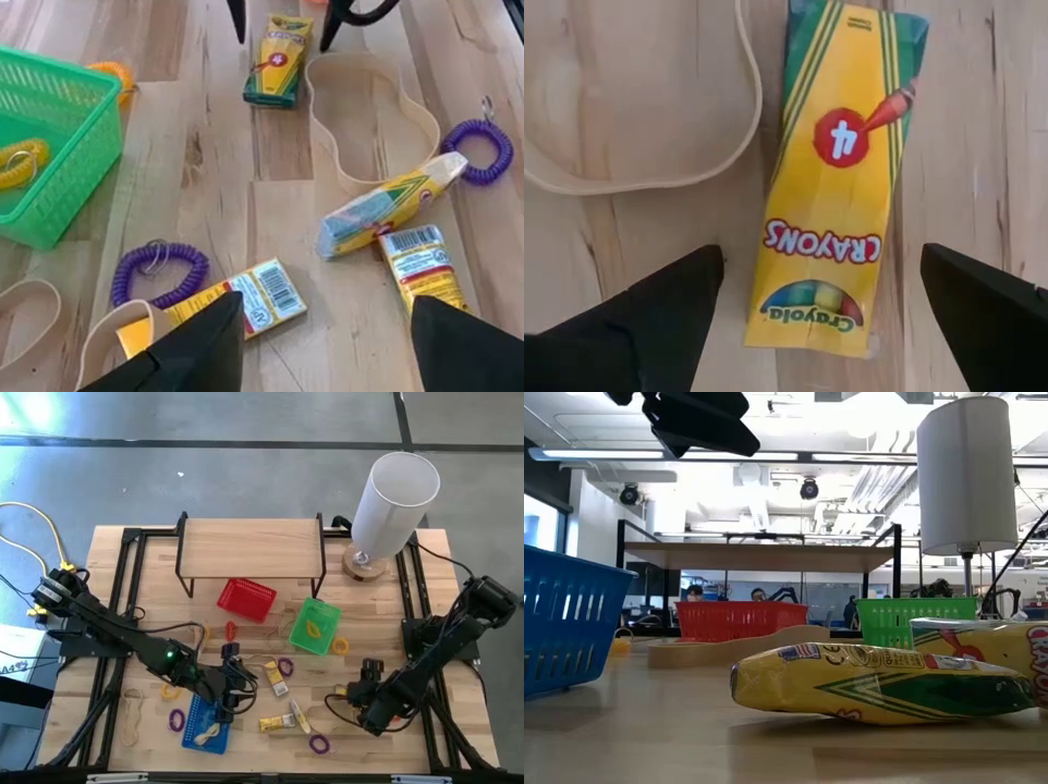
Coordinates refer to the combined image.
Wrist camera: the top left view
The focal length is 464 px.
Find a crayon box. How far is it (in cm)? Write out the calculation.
Location: (422, 264)
Edges: (396, 282), (451, 262)
Size in the image = √((451 - 396)² + (282 - 262)²) = 59 px
Real size ≈ 3.2 cm
Depth = focal length · real size / size in the image = 464 · 3.2 / 59 = 25.2 cm
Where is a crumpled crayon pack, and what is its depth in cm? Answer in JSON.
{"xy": [387, 209], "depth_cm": 25.8}
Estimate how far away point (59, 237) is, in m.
0.28
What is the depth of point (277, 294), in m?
0.25
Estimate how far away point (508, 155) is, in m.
0.31
